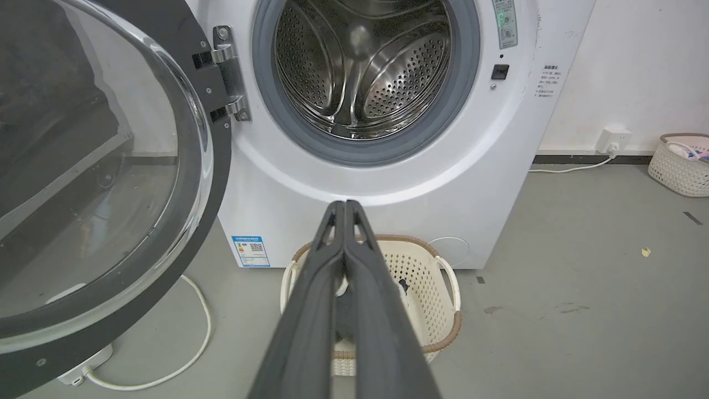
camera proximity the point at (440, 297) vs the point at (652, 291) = The point at (440, 297).
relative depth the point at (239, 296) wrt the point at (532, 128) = 8 inches.
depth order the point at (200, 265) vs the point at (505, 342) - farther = The point at (200, 265).
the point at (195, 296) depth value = 25 inches.
